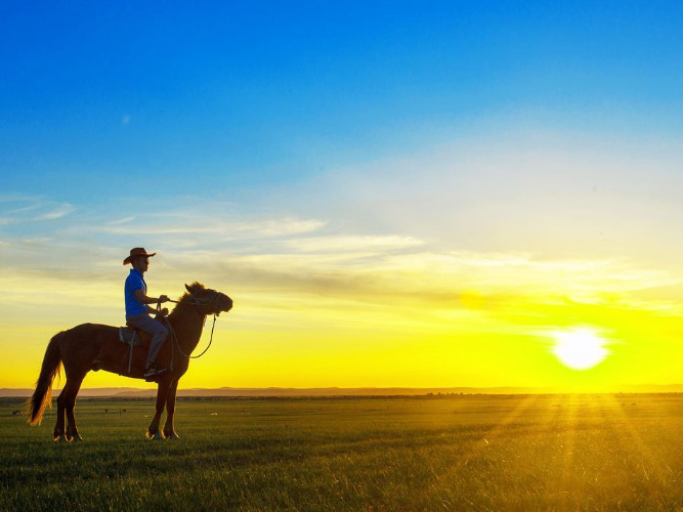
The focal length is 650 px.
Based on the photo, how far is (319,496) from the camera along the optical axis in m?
7.96

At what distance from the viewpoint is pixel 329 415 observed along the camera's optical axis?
36764mm

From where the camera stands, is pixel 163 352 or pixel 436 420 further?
pixel 436 420

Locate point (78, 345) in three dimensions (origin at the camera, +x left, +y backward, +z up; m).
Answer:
(6.28, -15.58, -2.14)

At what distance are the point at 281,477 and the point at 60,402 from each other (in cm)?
842

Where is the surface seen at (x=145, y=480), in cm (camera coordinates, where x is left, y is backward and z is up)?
(278, -927, -320)

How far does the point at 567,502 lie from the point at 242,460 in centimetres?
655

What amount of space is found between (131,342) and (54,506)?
8.23m

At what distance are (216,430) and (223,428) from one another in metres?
1.39

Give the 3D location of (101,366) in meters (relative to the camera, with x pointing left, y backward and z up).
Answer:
(5.76, -15.67, -2.65)

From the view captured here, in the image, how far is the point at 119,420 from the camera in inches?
1193

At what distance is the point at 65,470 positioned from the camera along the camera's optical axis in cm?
1057

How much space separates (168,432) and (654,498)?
11.6 meters

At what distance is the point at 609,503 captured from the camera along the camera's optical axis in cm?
722

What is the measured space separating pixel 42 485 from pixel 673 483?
862 cm

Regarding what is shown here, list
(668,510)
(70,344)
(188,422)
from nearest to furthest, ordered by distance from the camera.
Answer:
(668,510), (70,344), (188,422)

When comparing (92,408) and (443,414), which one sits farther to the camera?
(92,408)

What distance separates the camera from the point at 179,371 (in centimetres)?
1641

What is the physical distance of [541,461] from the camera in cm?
1058

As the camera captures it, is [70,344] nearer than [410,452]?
No

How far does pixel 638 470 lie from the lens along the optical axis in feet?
31.4

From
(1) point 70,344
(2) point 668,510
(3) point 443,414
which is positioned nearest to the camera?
(2) point 668,510

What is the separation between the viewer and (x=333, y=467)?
1064 centimetres
